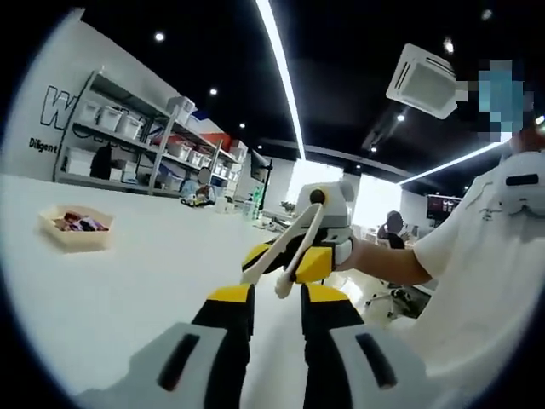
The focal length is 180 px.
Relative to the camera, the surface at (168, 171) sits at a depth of 2.73m.
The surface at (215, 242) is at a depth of 0.55m.
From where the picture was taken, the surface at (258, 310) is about 0.24m away.
